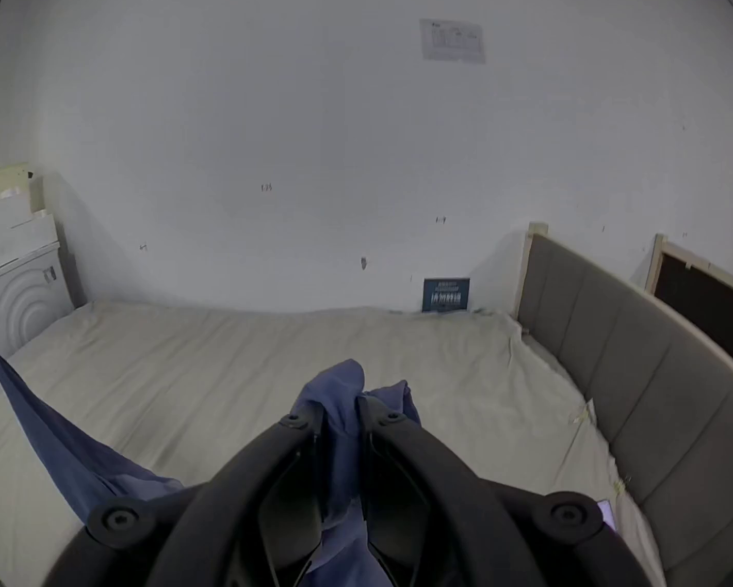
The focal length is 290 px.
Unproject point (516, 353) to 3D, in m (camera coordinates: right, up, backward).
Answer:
(0.425, -0.174, -0.757)

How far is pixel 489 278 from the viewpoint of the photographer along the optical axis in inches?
41.80

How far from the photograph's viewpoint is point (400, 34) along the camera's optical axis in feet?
2.35

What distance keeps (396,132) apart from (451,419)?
2.782 feet

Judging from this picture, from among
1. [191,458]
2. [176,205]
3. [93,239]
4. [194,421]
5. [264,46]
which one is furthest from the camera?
[93,239]

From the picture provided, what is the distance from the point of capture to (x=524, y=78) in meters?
0.75

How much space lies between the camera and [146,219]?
993mm

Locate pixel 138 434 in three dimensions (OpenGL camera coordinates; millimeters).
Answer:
(-506, -334, -481)

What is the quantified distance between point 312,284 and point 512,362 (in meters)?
0.74

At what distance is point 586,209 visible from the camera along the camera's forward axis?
932 millimetres

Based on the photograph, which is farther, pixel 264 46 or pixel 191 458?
pixel 264 46

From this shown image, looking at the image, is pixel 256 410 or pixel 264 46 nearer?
pixel 256 410

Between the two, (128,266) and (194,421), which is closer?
(194,421)

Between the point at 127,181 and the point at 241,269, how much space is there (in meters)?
0.69

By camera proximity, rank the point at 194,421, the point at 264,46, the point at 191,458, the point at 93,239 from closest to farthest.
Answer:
the point at 191,458, the point at 194,421, the point at 264,46, the point at 93,239

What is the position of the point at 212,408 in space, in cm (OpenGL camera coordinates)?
(-35.9, -27.9, -60.2)

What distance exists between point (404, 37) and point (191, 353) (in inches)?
49.02

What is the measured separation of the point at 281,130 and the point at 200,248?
1.842ft

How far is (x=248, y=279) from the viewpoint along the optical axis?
1.09 metres

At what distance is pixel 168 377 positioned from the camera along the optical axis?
26.73 inches

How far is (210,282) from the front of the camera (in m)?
1.10

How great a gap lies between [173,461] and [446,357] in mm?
724

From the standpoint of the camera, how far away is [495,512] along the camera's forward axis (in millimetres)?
48
